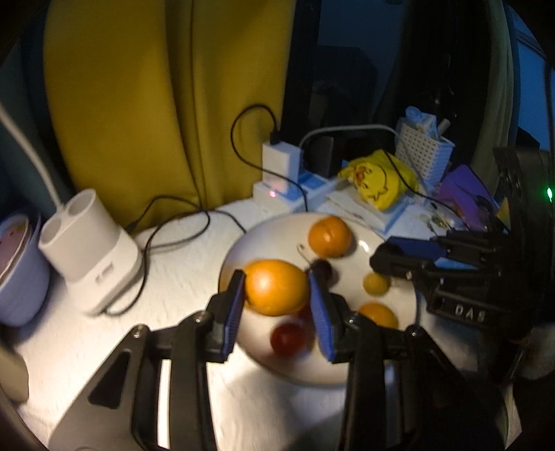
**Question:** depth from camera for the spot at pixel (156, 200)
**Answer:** approximately 23.9 cm

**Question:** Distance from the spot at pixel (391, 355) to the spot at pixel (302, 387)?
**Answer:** approximately 9.9 cm

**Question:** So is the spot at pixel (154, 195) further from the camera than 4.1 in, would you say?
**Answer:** yes

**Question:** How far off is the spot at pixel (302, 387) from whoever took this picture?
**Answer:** approximately 12.5 cm

